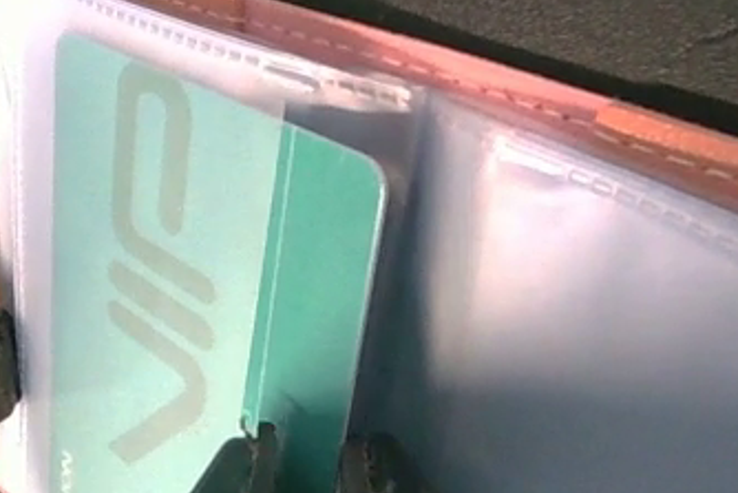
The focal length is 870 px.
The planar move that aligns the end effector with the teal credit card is 0.4 inches to the left and 1.0 inches up.
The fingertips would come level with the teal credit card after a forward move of 0.5 inches.
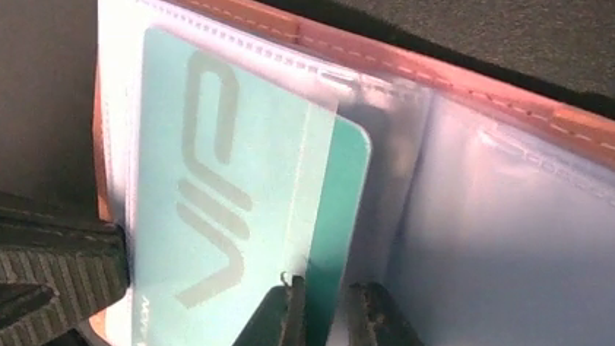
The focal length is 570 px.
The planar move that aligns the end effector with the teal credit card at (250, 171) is 0.5 inches to the left and 0.8 inches up.
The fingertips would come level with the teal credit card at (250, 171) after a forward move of 0.5 inches.
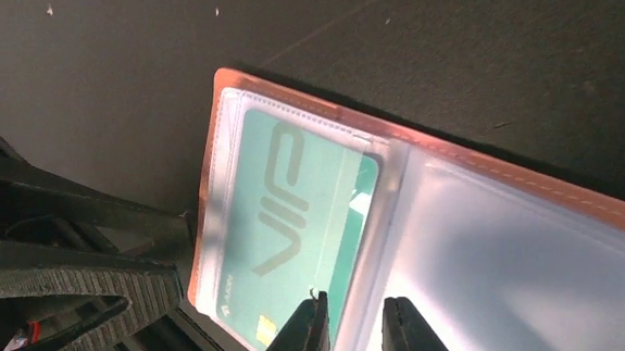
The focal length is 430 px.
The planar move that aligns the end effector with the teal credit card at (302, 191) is 0.6 inches to the left and 0.3 inches up.
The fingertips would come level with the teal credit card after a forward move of 1.8 inches.
